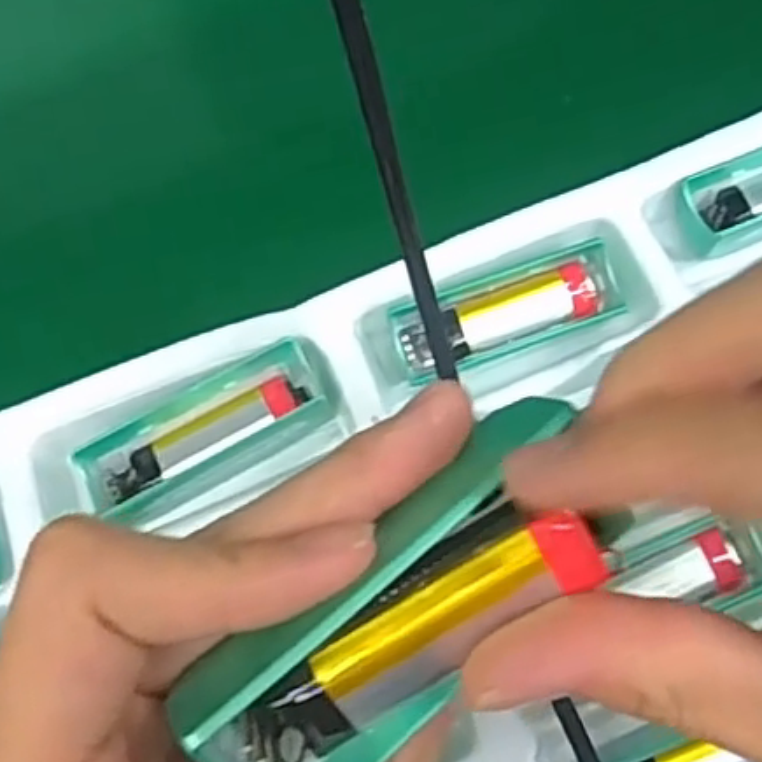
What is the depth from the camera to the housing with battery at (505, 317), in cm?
34.6
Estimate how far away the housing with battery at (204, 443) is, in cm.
32.8
